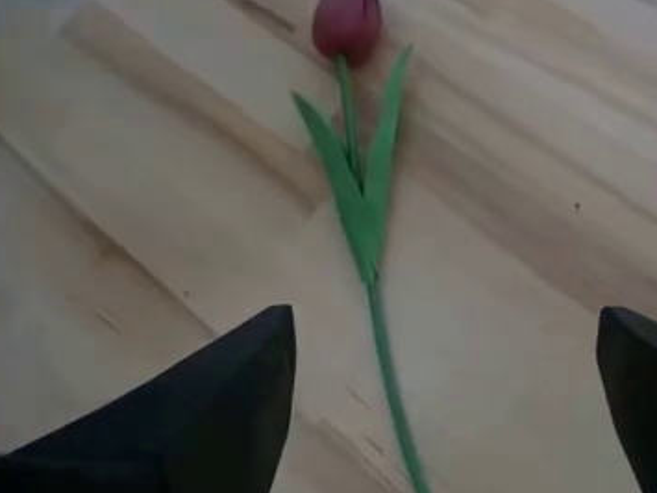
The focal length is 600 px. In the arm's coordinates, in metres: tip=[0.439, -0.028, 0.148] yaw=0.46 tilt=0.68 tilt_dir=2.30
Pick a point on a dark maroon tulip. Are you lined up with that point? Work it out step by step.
Dark maroon tulip: pixel (350, 17)
Where the gripper would land if it went straight down: (498, 376)
Gap right in the image ~ -0.063 m
Gap up in the image ~ 0.172 m
Image right, in the arm's axes = (cos(yaw), sin(yaw)) = (cos(0.46), sin(0.46)) = (0.896, 0.444)
Image up, in the arm's axes = (-sin(yaw), cos(yaw)) = (-0.444, 0.896)
Move = gap right * image right + gap up * image up = -0.063 * (0.896, 0.444) + 0.172 * (-0.444, 0.896) = (-0.133, 0.126) m
Goal = tip + move = (0.439, -0.028) + (-0.133, 0.126) = (0.306, 0.098) m
Length of the move = sqrt((-0.133)**2 + 0.126**2) = 0.183 m
Lined up (within 0.02 m)? 0.183 >= 0.02, so no
